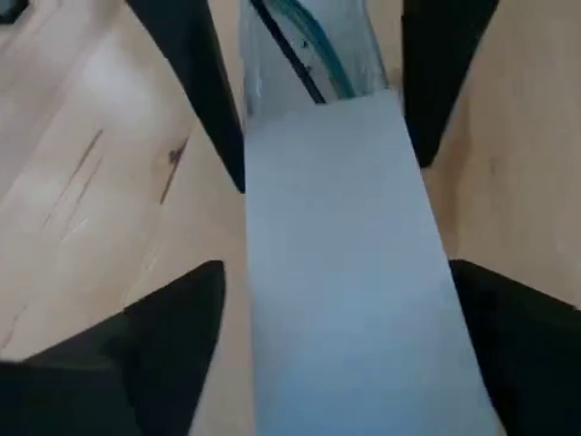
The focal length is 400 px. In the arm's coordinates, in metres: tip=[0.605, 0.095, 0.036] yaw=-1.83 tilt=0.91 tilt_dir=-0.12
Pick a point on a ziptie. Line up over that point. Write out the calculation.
Ziptie: at (289, 55)
Going straight down, the gripper lands at: (341, 286)
Error right in the picture ~ -0.010 m
Error up in the picture ~ 0.068 m
Picture right, in the arm's axes = (cos(yaw), sin(yaw)) = (cos(-1.83), sin(-1.83)) = (-0.256, -0.967)
Picture up, in the arm's axes = (-sin(yaw), cos(yaw)) = (0.967, -0.256)
Move = error right * picture right + error up * picture up = -0.010 * (-0.256, -0.967) + 0.068 * (0.967, -0.256) = (0.068, -0.008) m
Goal = tip + move = (0.605, 0.095) + (0.068, -0.008) = (0.673, 0.087) m
Length of the move = sqrt(0.068**2 + (-0.008)**2) = 0.068 m
Lined up already (within 0.02 m)? 0.068 >= 0.02, so no
